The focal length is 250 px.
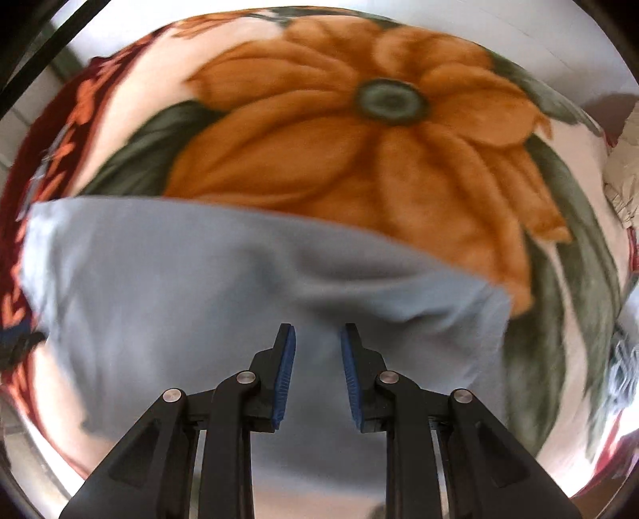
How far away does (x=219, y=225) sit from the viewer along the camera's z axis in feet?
0.52

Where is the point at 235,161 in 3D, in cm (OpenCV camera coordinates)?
(-7.6, -9.5, 19.9)

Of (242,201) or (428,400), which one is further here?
(242,201)

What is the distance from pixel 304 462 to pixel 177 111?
0.36 meters

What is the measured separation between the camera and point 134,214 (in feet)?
0.55

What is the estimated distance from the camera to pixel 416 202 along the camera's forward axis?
181 mm

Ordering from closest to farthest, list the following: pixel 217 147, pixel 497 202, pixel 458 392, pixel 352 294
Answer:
pixel 458 392, pixel 352 294, pixel 497 202, pixel 217 147

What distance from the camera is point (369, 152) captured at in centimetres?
19.8

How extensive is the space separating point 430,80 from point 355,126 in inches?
4.91

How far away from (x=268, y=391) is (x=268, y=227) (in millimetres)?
105

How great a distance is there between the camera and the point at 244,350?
134mm

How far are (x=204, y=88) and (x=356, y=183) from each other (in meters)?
0.23

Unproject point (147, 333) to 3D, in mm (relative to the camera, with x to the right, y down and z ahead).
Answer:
(-125, 48, 142)

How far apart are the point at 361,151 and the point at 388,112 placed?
0.205 feet

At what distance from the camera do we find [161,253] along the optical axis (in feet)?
0.52

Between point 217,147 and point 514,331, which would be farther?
point 217,147

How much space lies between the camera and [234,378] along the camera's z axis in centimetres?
7.5

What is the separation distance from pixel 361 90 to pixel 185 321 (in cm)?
26.7

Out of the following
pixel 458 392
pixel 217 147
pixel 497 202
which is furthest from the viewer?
pixel 217 147

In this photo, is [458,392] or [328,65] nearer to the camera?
[458,392]

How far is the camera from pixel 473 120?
0.20m

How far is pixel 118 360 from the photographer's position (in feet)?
0.45

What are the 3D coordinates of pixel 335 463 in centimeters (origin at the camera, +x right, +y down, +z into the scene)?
(0.9, 11.2, 10.8)
